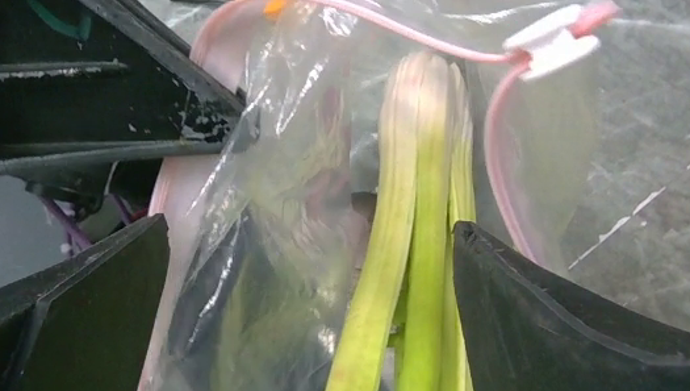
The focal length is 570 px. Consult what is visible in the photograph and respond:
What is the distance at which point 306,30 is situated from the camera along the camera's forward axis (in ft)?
0.495

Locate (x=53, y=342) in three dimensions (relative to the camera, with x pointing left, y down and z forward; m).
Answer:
(0.045, 0.023, 0.088)

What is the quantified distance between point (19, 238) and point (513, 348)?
0.550m

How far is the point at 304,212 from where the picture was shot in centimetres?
16.2

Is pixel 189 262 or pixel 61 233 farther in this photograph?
pixel 61 233

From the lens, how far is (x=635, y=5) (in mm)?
374

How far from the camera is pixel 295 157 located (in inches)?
6.16

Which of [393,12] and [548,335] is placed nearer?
[548,335]

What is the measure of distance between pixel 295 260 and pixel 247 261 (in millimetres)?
13

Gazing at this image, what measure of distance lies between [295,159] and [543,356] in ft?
0.291

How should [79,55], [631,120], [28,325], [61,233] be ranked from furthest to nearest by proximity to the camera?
1. [61,233]
2. [631,120]
3. [79,55]
4. [28,325]

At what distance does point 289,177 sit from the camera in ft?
0.518

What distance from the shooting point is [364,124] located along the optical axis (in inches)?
6.20

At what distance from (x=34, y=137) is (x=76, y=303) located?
0.231ft

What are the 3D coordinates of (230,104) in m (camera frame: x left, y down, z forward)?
(0.031, -0.024, 0.150)

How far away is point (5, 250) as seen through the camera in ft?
1.762

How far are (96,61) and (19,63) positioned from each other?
1.9 cm

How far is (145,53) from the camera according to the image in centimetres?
14.2

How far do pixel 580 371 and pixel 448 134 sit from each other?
3.34 inches

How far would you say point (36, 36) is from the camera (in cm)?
13.7

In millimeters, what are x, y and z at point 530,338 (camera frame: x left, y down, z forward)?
(-29, 22, 92)

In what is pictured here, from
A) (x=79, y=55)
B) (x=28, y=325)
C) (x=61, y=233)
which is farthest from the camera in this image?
(x=61, y=233)
